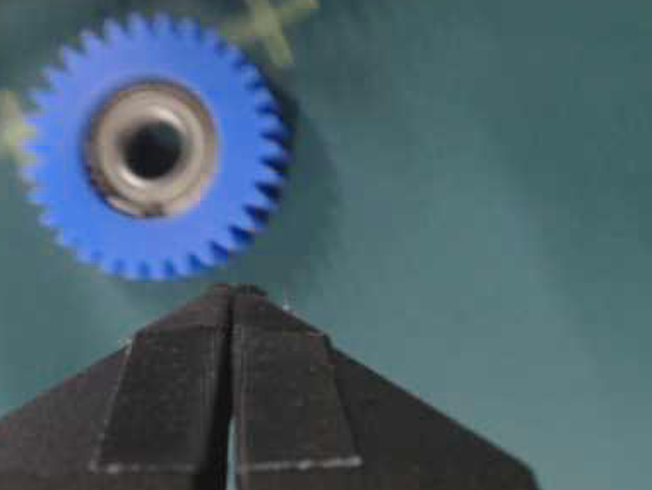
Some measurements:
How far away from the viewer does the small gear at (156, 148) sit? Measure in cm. 27 cm, roughly.
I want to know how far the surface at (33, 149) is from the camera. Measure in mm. It's about 269 mm away.
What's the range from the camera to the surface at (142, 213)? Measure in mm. The depth is 267 mm.
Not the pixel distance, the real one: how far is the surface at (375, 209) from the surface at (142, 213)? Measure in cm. Looks like 6 cm.
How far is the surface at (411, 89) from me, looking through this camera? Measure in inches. It's 11 in away.
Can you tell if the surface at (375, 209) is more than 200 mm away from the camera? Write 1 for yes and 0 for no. 1
